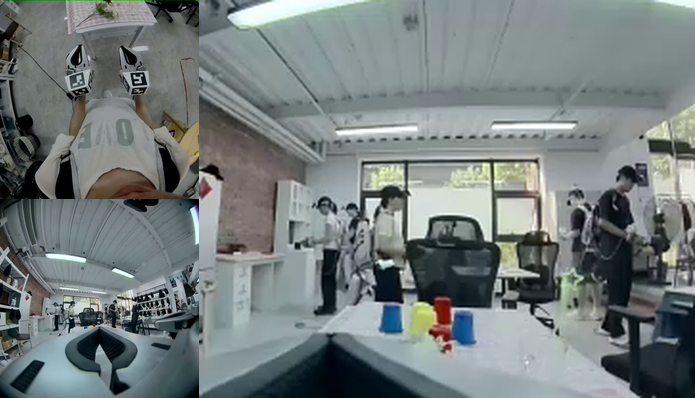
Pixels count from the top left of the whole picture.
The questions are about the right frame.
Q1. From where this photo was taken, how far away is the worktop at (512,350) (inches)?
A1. roughly 28.1 in

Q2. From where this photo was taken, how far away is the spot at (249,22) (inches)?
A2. roughly 58.3 in

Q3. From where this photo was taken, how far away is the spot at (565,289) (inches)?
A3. roughly 172.4 in

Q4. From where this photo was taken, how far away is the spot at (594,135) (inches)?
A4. roughly 220.6 in

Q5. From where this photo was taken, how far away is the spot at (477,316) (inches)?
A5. roughly 40.8 in

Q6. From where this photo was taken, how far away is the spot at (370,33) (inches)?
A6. roughly 97.0 in

